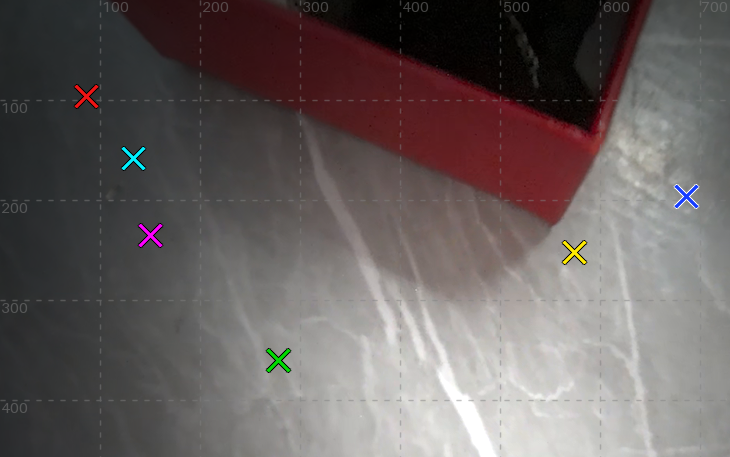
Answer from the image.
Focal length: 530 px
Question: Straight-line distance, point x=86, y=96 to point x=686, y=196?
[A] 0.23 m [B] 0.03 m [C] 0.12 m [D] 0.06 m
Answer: C

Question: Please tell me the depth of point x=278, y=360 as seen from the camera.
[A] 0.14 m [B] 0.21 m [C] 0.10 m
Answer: C

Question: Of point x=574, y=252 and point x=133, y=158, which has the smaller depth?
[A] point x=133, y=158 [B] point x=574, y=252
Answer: B

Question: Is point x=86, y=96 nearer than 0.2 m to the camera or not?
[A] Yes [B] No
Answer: A

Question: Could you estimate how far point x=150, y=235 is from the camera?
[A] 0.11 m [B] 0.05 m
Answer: A

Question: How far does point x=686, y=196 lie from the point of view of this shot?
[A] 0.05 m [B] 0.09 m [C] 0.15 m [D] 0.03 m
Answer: B

